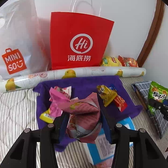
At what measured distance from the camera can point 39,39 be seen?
0.23m

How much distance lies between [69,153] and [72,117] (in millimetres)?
157

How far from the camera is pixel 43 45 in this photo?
270 mm

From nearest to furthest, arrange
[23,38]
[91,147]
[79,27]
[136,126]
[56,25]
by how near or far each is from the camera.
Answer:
[91,147]
[23,38]
[56,25]
[79,27]
[136,126]

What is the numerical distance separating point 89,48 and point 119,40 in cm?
28.1

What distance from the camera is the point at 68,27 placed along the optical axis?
21.3 centimetres

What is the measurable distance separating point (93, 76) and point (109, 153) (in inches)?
11.14

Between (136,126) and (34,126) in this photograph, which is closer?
(34,126)

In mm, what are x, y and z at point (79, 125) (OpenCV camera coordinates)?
(-5, 52, 94)

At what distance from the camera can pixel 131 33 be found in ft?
1.34

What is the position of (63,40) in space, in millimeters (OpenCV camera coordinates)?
(-68, -149, 244)

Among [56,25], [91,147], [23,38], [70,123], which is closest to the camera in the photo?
[70,123]

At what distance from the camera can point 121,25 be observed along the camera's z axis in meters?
0.36

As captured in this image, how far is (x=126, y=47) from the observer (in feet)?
1.62

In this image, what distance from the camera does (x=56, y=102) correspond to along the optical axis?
0.666ft

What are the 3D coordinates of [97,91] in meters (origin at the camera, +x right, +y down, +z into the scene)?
(0.056, 0.032, 0.330)

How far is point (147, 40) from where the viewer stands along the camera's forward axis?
1.483 ft

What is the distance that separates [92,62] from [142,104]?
0.32m

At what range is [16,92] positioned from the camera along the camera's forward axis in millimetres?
256

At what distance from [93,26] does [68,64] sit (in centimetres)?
18.0

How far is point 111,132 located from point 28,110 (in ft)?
0.90

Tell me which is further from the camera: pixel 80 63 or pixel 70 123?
pixel 80 63

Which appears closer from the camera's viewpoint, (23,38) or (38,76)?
(23,38)
